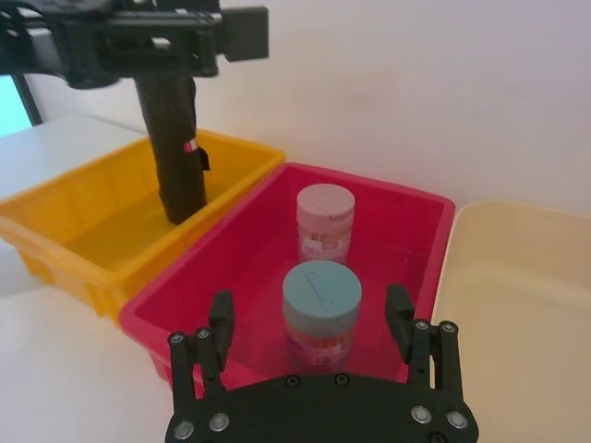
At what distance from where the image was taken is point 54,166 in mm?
522

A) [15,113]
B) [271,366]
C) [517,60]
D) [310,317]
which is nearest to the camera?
[310,317]

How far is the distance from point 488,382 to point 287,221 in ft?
0.791

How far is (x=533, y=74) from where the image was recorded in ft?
1.022

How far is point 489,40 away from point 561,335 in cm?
25.9

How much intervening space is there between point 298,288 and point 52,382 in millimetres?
200

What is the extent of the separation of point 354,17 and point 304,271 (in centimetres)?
27.0

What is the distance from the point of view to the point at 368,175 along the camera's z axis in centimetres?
44.9

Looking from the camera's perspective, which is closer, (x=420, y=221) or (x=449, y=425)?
(x=449, y=425)

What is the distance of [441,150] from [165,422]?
355 mm

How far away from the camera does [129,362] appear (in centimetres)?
27.6

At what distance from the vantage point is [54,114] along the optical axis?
0.740 metres

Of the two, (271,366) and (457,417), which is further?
(271,366)

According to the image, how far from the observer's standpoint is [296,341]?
0.229 m

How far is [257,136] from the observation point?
0.495 m

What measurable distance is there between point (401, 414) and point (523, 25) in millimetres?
332

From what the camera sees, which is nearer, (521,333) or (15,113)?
(521,333)

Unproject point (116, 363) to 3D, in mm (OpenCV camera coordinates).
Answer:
(-138, 108, 275)

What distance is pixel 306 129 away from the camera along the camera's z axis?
45.4 cm

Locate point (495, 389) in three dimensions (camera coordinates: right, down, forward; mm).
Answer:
(147, 124, 266)

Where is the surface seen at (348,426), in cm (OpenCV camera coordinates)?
(1.4, 5.5, 9.7)

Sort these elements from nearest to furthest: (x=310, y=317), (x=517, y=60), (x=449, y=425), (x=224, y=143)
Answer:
1. (x=449, y=425)
2. (x=310, y=317)
3. (x=517, y=60)
4. (x=224, y=143)

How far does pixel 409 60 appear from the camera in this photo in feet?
1.164
